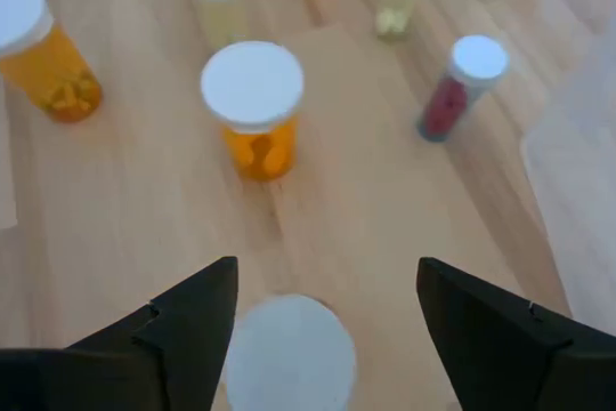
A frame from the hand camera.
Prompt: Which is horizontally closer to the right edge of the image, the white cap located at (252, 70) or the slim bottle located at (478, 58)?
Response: the slim bottle

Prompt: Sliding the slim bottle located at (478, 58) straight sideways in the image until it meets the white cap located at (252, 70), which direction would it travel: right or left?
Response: left

